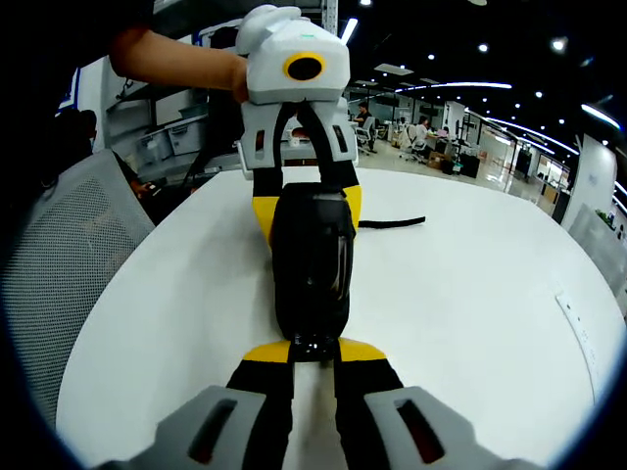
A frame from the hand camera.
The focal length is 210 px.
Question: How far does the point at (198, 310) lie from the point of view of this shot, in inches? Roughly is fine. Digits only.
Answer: 5

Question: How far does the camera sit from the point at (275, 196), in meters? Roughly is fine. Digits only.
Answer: 0.14

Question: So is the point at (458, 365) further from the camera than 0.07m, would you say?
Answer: Yes.

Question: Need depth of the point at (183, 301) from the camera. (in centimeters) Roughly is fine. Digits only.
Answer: 14

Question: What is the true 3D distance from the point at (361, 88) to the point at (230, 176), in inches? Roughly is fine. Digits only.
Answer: 257

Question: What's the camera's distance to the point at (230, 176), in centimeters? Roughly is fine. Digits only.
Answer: 42

